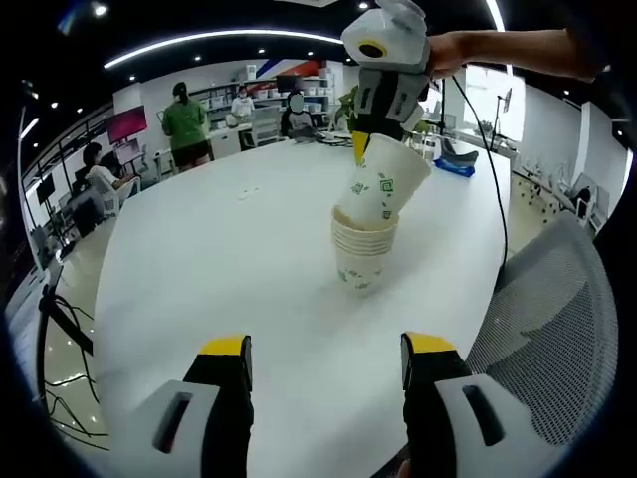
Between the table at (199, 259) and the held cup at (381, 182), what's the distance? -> 338 mm
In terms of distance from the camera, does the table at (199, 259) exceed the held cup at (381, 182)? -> Yes
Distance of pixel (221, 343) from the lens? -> 87 mm
